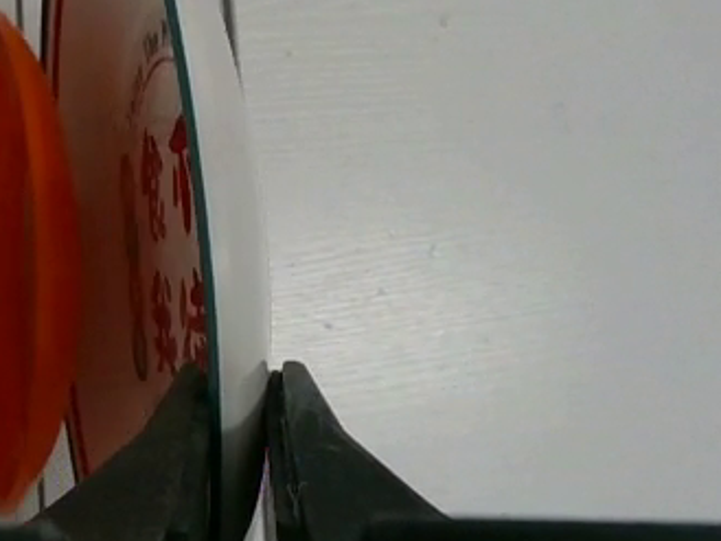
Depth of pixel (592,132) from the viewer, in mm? It's roughly 398 mm from the lens.
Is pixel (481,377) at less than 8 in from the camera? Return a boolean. false
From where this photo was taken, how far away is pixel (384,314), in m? 0.363 m or so.
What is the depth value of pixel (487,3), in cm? Roughly 38.8 cm from the viewpoint.
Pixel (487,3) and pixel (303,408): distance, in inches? ~12.1 in
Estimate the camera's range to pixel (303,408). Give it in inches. The depth is 4.7 in.
